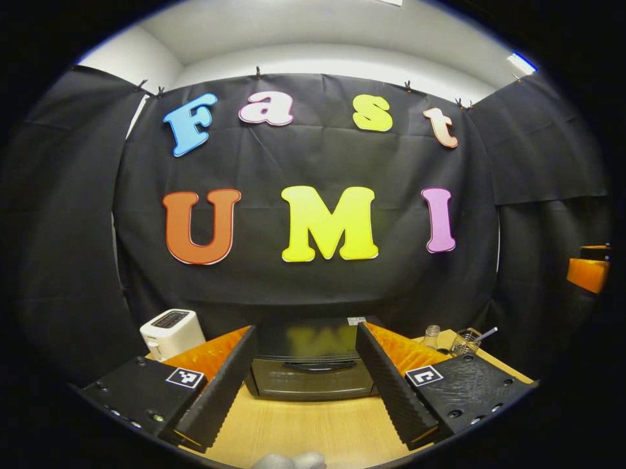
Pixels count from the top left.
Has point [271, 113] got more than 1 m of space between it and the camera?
no
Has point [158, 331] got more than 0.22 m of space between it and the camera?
yes
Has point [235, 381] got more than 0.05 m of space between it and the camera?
yes
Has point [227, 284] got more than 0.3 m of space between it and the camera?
yes
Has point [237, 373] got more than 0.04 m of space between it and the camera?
yes
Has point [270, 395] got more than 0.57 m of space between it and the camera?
no
